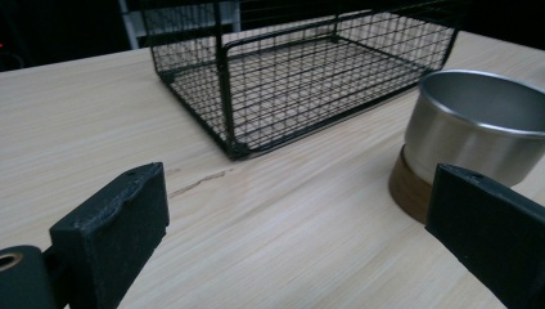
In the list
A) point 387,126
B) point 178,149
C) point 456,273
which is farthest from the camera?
point 387,126

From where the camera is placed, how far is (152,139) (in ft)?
0.874

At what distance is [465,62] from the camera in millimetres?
437

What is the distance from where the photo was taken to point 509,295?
0.067 metres

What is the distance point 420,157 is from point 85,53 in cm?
202.4

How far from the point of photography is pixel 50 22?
150.4cm

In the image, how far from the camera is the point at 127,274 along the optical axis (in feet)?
0.223

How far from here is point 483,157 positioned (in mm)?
145

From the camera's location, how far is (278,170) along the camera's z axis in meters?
0.236

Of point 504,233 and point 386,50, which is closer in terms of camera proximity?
point 504,233

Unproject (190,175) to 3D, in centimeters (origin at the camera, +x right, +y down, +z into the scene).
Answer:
(-6.7, 1.7, 22.8)

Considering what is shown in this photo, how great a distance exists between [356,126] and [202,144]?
0.157 meters

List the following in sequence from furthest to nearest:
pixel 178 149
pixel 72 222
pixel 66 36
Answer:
1. pixel 66 36
2. pixel 178 149
3. pixel 72 222

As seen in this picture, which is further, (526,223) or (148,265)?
(148,265)

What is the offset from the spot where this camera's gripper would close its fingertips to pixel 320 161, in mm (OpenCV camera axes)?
(33, -1, 133)

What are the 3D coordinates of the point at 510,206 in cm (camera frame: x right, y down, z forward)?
(5.6, 1.2, 6.6)

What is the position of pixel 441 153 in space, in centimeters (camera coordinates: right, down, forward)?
(9.7, -0.1, 15.9)

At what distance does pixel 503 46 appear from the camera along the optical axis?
0.490 metres

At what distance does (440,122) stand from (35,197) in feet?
0.926

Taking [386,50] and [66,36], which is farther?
[66,36]

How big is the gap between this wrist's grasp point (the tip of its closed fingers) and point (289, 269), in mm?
81

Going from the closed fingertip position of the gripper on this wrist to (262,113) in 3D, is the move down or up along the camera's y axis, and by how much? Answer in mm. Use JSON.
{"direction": "up", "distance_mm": 52}

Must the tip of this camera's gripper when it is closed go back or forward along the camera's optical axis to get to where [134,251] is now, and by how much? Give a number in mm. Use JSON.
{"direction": "back", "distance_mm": 43}

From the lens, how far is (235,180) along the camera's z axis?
0.226 meters

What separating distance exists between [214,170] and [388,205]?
0.458 ft

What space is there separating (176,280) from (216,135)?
0.426ft

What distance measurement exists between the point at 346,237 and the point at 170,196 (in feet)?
0.432
